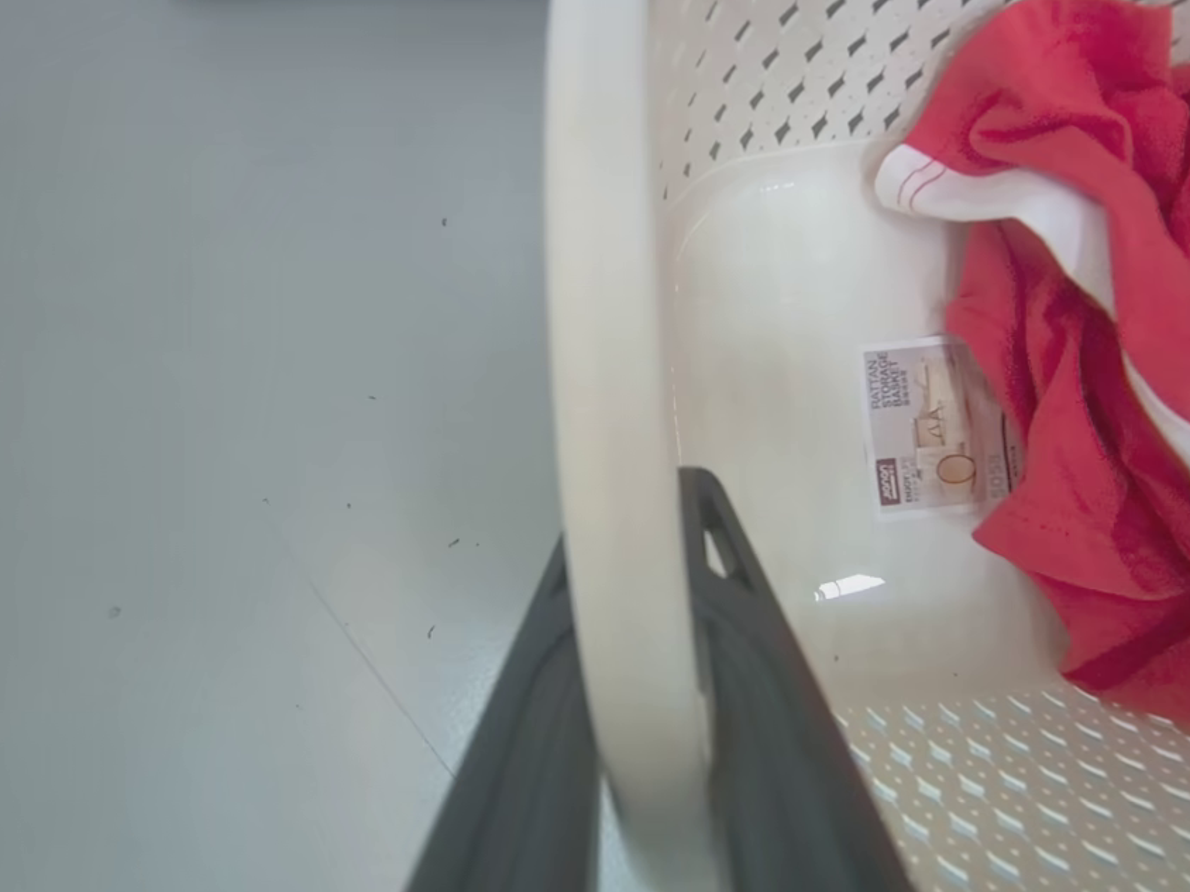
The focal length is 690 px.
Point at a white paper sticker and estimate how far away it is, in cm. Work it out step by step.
Position in the image: (929, 426)
Endpoints: (928, 337), (952, 510)
Size in pixels = √((952 − 928)² + (510 − 337)²) = 175 px
Actual size ≈ 5.9 cm
Depth = focal length × actual size ÷ size in pixels = 690 × 5.9 ÷ 175 = 23.3 cm
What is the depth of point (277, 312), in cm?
22.0
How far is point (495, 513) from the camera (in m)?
0.22
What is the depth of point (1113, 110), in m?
0.20
